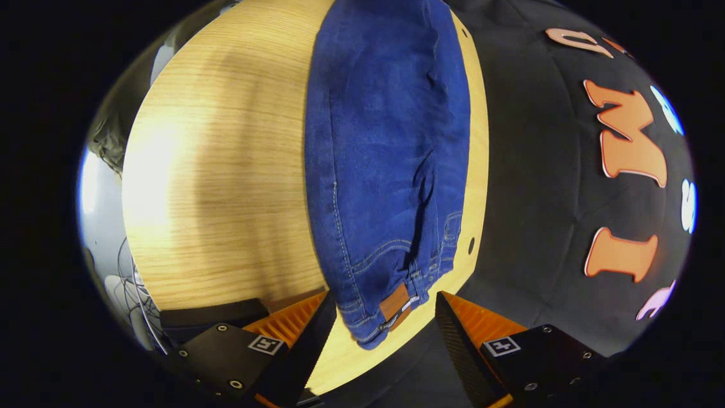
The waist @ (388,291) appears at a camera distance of 19 centimetres.
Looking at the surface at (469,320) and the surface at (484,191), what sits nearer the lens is the surface at (469,320).
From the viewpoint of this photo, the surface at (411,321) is 27 centimetres away.
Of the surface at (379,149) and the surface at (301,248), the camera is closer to the surface at (301,248).
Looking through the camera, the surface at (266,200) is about 11 centimetres away.
